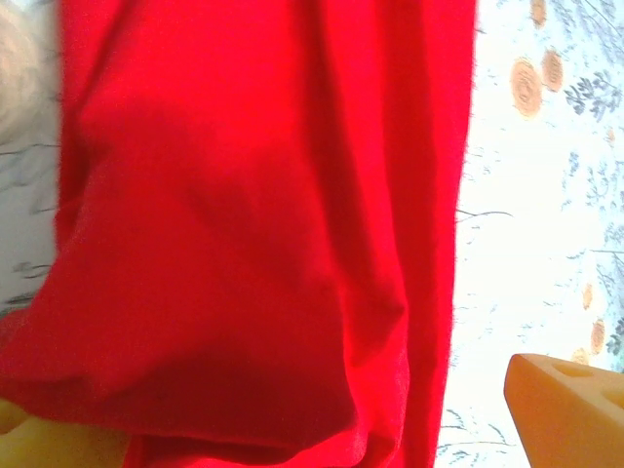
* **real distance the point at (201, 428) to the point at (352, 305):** 64 millimeters
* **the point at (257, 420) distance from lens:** 102 millimeters
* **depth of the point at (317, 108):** 132 millimeters
